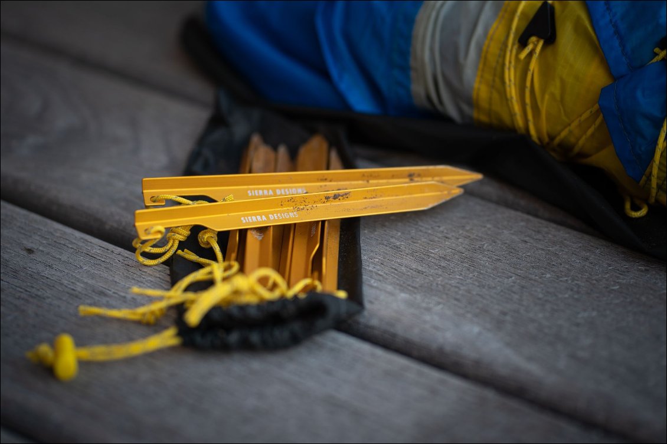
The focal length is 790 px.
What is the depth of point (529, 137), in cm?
46.9
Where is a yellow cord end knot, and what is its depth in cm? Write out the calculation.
Position in the image: (58, 357)
Edge pixels: (35, 347), (78, 366)
Apparent size = √((78 - 35)² + (366 - 347)²) = 47 px
Actual size ≈ 2.1 cm
Depth = focal length × actual size / apparent size = 790 × 2.1 / 47 = 35.3 cm
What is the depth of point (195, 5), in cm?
62.2
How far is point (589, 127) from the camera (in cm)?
44.6
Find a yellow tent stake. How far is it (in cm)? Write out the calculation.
Position in the image: (297, 181)
Edge pixels: (145, 189), (481, 176)
Apparent size = √((481 - 145)² + (189 - 176)²) = 336 px
Actual size ≈ 18.3 cm
Depth = focal length × actual size / apparent size = 790 × 18.3 / 336 = 43.0 cm
